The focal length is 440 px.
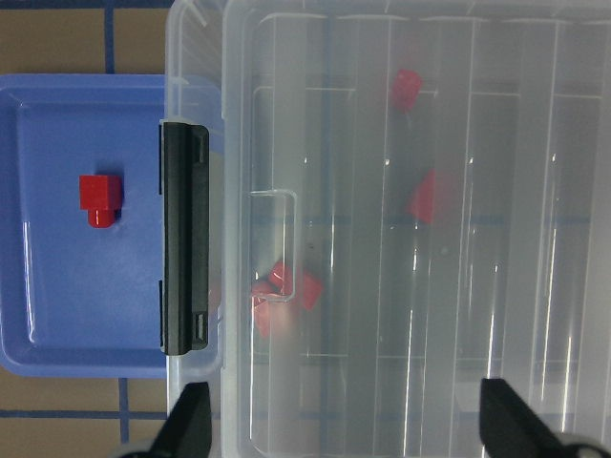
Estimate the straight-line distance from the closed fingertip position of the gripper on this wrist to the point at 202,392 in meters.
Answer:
0.05

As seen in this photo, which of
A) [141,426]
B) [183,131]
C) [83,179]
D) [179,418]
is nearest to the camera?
[179,418]

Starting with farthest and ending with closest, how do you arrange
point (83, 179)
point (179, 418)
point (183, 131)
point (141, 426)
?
point (141, 426) → point (83, 179) → point (183, 131) → point (179, 418)

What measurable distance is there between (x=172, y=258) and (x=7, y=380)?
357 millimetres

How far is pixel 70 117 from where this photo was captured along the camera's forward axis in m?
0.49

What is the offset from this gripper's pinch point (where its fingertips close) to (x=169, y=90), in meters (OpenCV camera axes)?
(-0.113, -0.160, 0.162)

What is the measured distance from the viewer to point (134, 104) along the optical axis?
1.594 ft

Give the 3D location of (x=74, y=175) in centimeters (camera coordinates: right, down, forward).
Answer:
(-26.1, -6.3, 49.6)

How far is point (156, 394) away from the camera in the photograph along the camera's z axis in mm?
521

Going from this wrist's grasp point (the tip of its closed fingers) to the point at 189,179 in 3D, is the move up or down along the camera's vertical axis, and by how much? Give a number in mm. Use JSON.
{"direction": "up", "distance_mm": 95}

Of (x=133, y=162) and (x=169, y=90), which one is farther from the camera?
(x=133, y=162)

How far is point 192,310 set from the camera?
1.098 feet

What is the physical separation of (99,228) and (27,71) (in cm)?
18.9

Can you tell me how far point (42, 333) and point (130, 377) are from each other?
11.8cm

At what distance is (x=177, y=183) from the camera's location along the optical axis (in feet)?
1.06

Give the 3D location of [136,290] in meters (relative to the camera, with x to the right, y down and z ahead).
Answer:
(-0.197, 0.069, 0.508)

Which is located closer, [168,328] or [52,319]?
[168,328]

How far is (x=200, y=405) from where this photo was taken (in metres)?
0.13

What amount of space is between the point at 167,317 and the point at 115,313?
8.58 inches

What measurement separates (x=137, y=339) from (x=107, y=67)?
308mm

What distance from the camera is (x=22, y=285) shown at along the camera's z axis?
0.51 meters

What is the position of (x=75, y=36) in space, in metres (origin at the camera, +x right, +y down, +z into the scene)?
(-0.254, -0.212, 0.482)

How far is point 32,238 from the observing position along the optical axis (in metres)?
0.50

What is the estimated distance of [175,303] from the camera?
0.33 m

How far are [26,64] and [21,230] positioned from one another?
0.18m

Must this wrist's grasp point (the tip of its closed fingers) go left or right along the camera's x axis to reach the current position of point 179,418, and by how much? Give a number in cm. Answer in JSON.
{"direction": "left", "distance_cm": 4.8}

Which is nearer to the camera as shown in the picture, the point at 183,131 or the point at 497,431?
the point at 497,431
